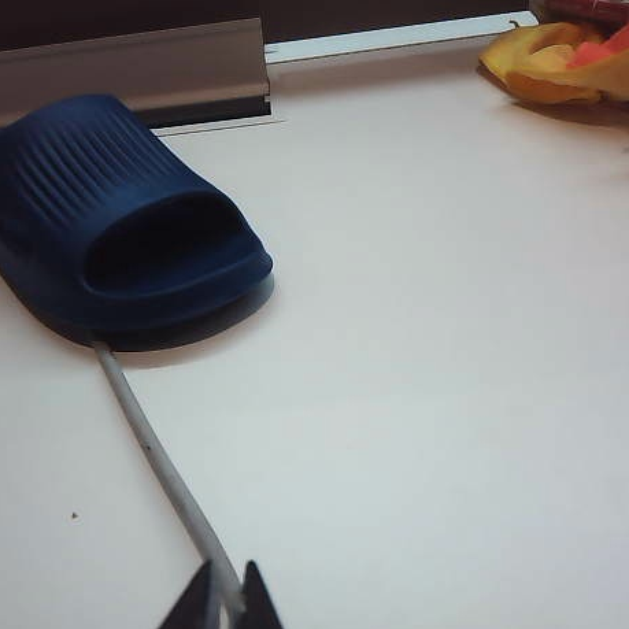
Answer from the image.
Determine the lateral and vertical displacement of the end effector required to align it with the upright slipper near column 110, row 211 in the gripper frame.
0.08 m to the left, 0.03 m down.
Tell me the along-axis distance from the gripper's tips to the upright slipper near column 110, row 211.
0.23 m.
